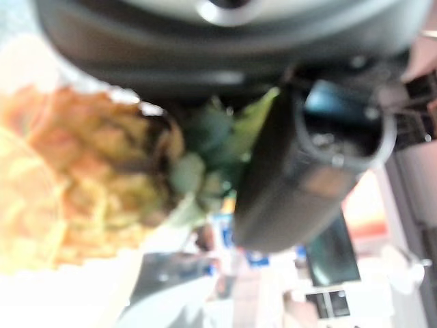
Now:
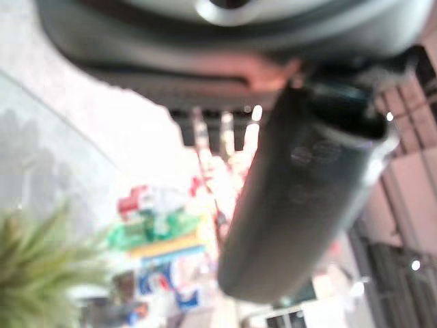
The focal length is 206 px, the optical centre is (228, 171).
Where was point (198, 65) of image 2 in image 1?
moved
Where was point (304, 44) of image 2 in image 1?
on the gripper
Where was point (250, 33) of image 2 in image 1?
on the gripper
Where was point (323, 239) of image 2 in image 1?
on the gripper
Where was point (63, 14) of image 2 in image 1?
on the gripper
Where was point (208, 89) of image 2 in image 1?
moved
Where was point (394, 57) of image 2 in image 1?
on the gripper
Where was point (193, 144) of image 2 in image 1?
moved
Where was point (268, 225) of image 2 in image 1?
on the gripper
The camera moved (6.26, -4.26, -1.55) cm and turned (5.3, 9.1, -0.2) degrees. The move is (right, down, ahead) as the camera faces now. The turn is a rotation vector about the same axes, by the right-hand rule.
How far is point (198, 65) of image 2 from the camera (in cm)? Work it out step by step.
Match in image 1: it moved, so can't triangulate
Depth ≈ 5.5 cm
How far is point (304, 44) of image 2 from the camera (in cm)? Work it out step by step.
Match in image 1: it moves with the camera, so can't triangulate
Depth ≈ 4.7 cm
